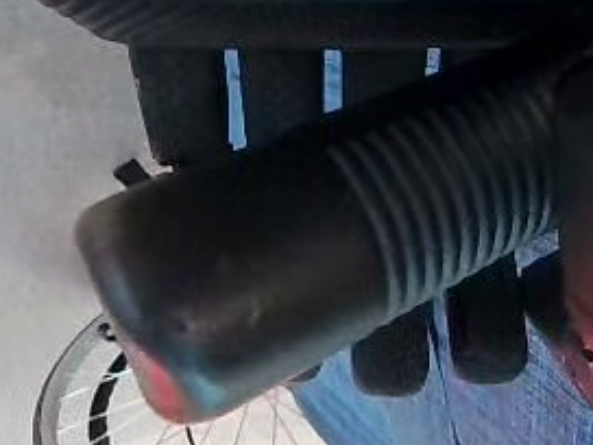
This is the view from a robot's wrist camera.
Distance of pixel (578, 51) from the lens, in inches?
2.6 in
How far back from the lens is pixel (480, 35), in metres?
0.072 m
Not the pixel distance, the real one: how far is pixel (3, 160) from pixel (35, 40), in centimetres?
13.8 cm
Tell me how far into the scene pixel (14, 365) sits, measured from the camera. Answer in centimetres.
85.2 cm
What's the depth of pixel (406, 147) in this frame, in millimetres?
67 mm
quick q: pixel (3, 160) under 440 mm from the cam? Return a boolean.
false
